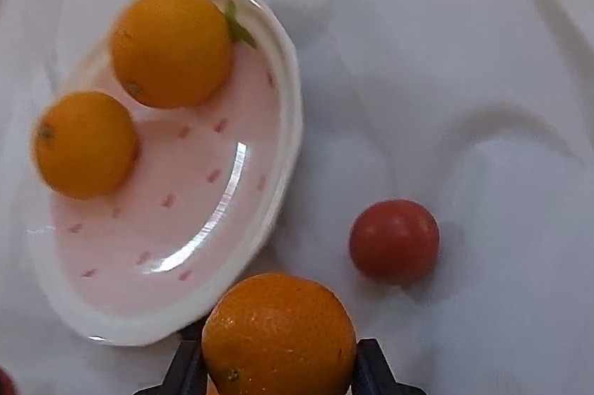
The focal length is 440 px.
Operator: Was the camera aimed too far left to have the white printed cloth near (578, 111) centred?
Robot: yes
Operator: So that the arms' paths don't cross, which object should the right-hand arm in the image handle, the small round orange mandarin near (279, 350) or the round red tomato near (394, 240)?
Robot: the round red tomato
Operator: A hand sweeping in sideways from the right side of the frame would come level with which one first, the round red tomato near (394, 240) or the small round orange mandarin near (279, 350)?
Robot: the round red tomato
